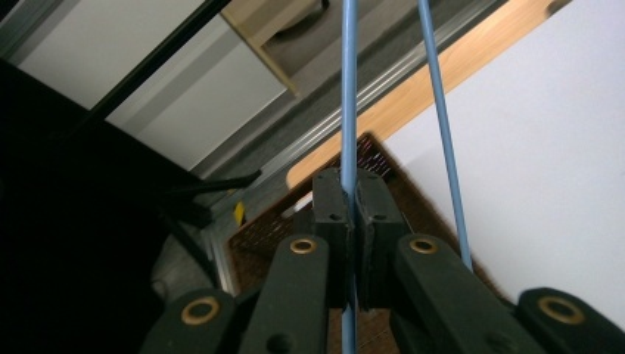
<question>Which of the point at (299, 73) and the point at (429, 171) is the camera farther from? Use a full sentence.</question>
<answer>Of the point at (299, 73) and the point at (429, 171), the camera is farther from the point at (299, 73).</answer>
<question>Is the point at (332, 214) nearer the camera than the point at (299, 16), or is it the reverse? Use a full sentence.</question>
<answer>Of the point at (299, 16) and the point at (332, 214), the one nearer the lens is the point at (332, 214).</answer>
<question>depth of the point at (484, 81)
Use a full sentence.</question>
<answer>The range from the camera to the point at (484, 81) is 19.4 inches.</answer>
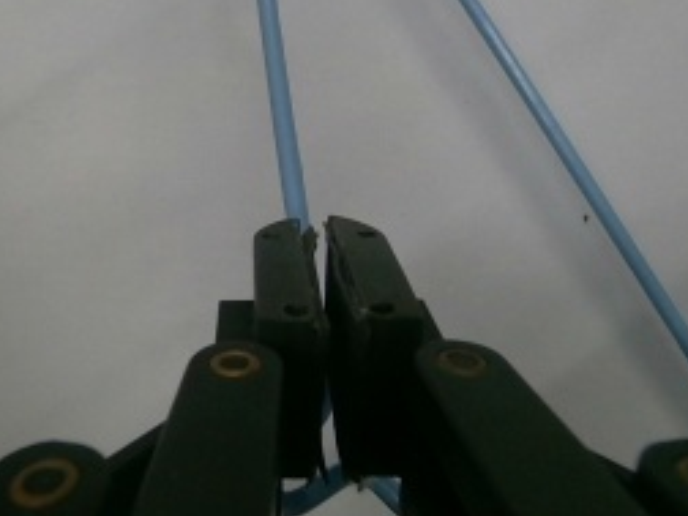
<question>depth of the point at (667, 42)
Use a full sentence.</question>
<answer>The range from the camera to the point at (667, 42) is 7.1 inches.</answer>
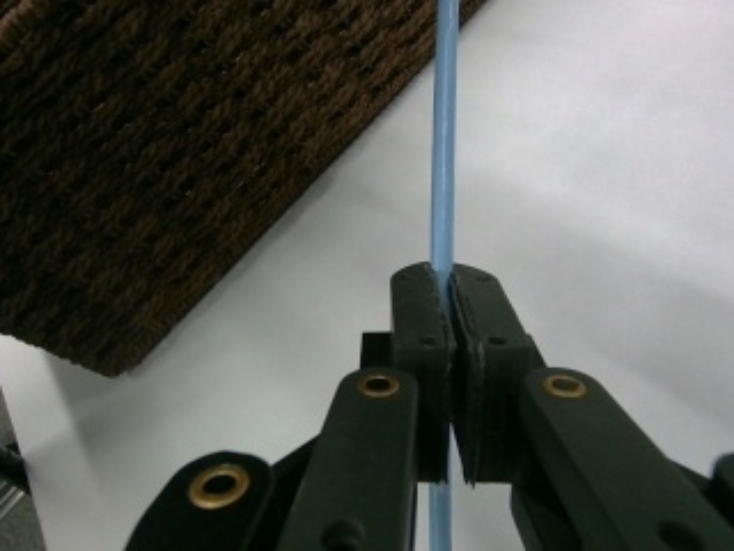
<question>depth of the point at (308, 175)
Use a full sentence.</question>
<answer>The range from the camera to the point at (308, 175) is 9.4 inches.</answer>
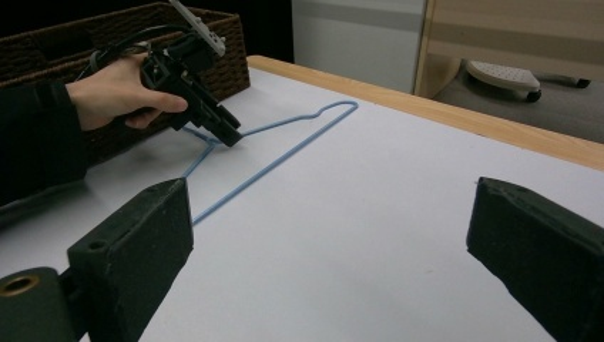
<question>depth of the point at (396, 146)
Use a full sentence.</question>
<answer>The range from the camera to the point at (396, 146) is 15.2 inches.</answer>
